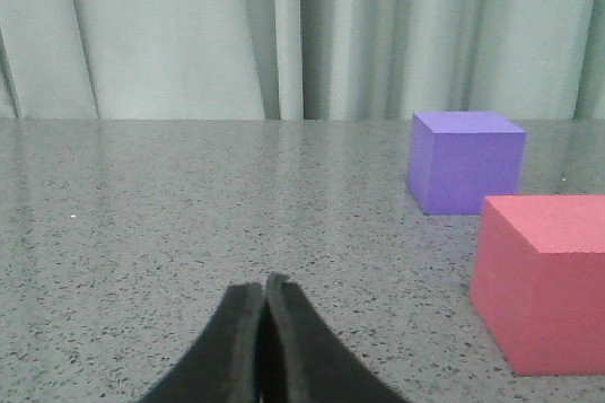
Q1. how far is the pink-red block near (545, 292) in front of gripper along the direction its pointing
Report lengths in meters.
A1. 0.098

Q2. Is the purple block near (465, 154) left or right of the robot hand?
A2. right

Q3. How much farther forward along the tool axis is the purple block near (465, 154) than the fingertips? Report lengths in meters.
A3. 0.261

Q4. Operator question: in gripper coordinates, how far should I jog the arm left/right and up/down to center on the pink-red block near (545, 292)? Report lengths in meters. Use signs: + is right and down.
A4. [0.115, 0.044]

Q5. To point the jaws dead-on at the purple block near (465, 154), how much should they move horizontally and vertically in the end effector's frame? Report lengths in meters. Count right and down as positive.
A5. [0.141, 0.035]

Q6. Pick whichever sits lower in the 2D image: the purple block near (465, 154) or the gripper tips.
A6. the gripper tips

